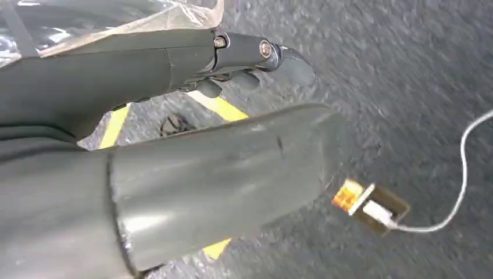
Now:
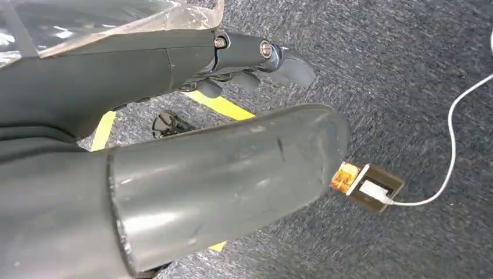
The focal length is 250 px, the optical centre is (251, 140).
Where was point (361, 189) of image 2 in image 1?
[365, 210]
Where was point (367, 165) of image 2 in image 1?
[372, 185]
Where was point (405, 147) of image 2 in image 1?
[413, 170]
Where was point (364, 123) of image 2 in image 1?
[372, 142]
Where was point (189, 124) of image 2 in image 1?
[196, 128]
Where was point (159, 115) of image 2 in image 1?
[168, 118]
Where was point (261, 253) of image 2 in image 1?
[258, 265]
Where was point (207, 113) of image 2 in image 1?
[215, 119]
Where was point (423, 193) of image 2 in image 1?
[430, 220]
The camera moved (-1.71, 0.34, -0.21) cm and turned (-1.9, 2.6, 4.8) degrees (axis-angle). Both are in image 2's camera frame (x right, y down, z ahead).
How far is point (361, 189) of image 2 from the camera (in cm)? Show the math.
In image 1: (365, 210)
Lens distortion: small
Corrected for the turn = (365, 210) rotated by (1.9, -2.6, -4.8) degrees = (356, 191)
Disparity in x = 356 − 361 = -5 px, too small to triangulate
Depth ≈ 68.0 cm
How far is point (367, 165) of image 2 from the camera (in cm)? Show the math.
In image 1: (372, 185)
Lens distortion: small
Corrected for the turn = (372, 185) rotated by (1.9, -2.6, -4.8) degrees = (361, 166)
Disparity in x = 361 − 367 = -6 px, too small to triangulate
Depth ≈ 65.8 cm
